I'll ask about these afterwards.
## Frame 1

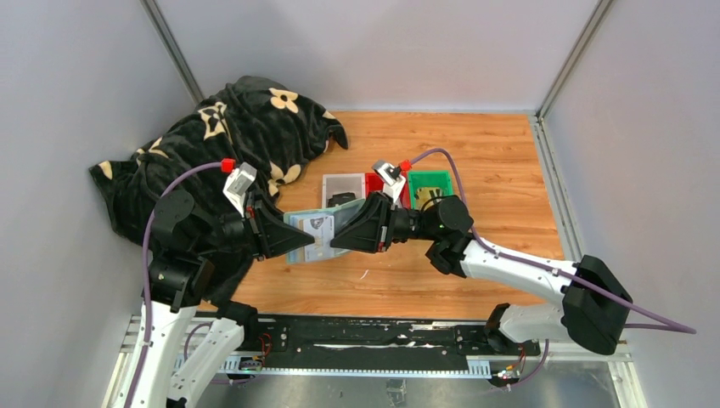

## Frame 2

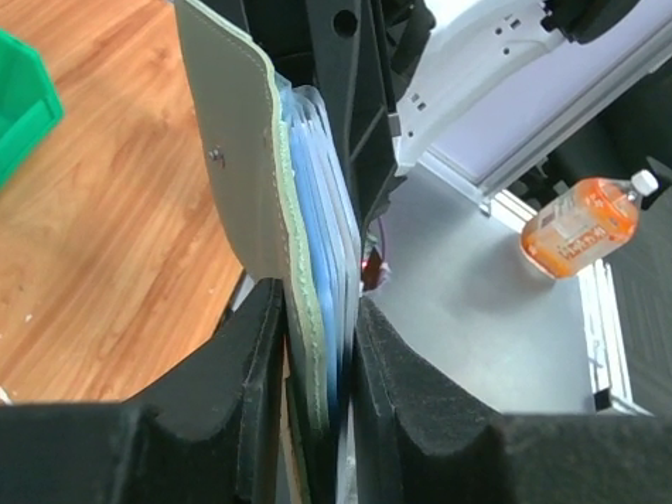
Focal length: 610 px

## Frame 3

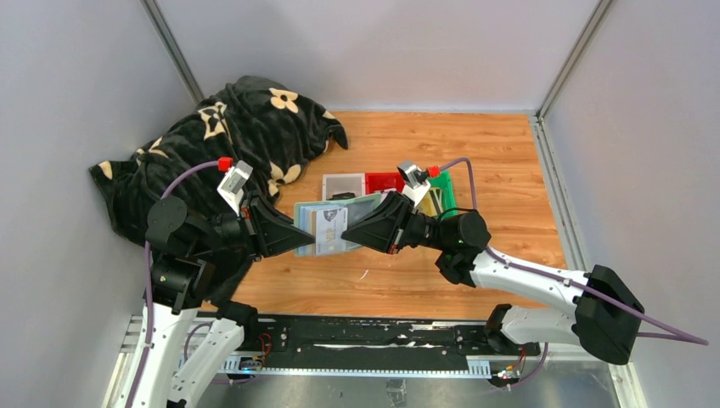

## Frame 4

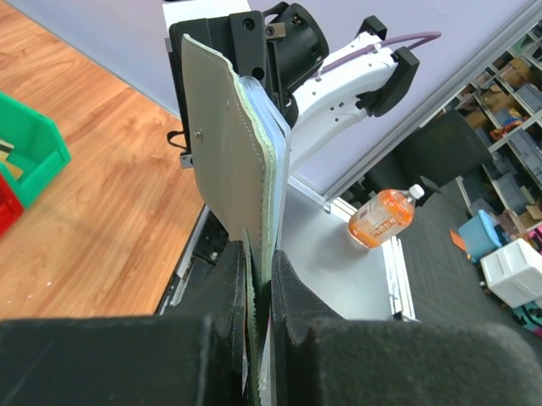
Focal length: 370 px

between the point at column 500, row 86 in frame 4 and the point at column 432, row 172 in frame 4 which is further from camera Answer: point at column 500, row 86 in frame 4
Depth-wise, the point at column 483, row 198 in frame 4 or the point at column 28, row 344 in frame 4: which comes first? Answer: point at column 28, row 344 in frame 4
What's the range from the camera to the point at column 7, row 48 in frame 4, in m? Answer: 0.645
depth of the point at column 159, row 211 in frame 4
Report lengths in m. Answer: 0.630
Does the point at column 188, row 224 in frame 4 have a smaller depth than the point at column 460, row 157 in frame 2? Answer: yes
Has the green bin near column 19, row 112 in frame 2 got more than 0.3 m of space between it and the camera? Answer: yes
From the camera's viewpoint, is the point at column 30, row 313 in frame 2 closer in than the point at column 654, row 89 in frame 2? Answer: yes
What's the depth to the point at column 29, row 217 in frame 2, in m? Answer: 0.515
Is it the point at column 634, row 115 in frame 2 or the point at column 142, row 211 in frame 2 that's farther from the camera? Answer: point at column 634, row 115 in frame 2
